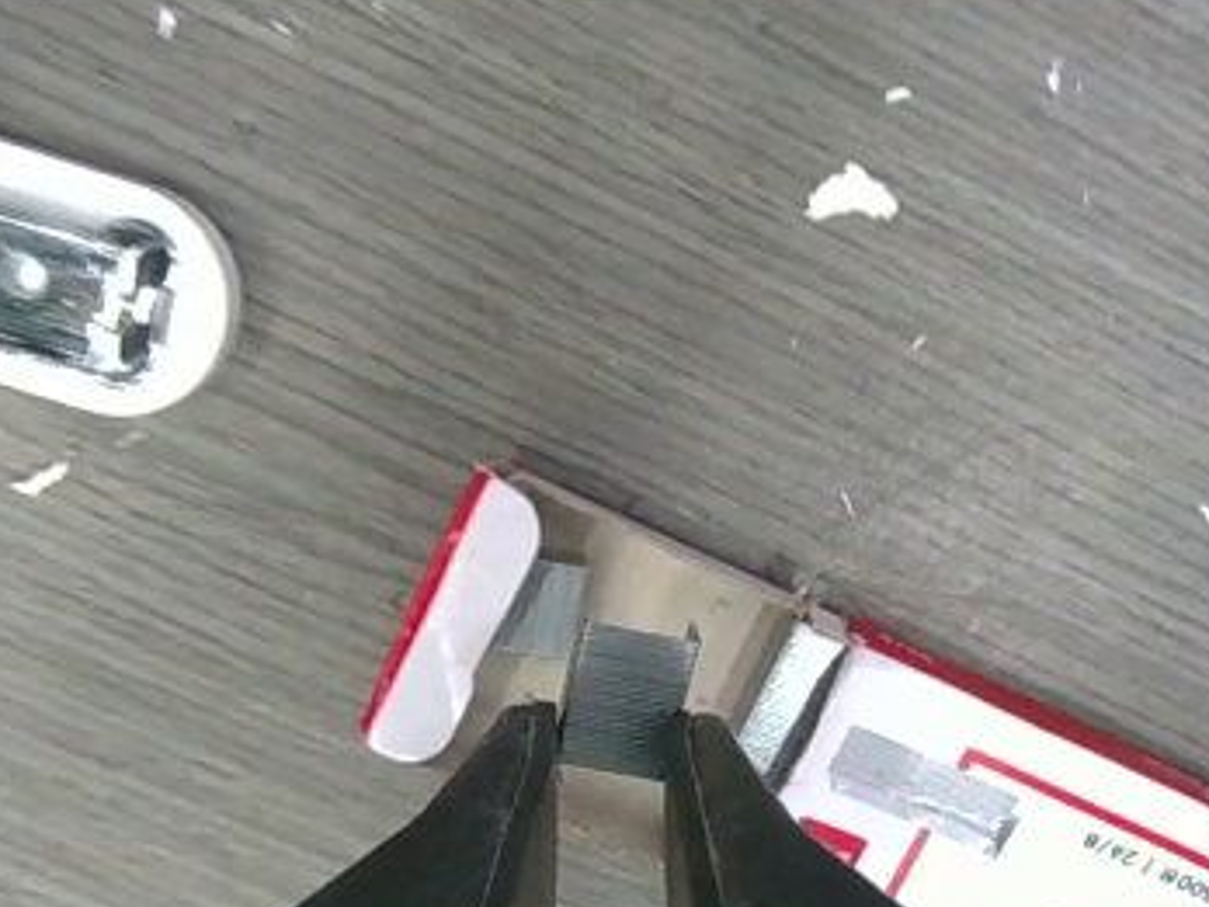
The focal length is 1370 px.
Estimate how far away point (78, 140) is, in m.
0.161
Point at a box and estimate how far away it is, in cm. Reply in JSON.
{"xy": [1068, 849], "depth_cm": 17.4}
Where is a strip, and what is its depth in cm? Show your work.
Pixel: (644, 675)
Endpoints: (611, 771), (640, 632)
Apparent span = sqrt((640 - 611)^2 + (771 - 632)^2) = 142 px
True span ≈ 1.5 cm
Distance from the camera = focal length * true span / apparent span = 1370 * 1.5 / 142 = 14.5 cm
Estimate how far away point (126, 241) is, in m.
0.157
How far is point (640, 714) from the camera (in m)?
0.143
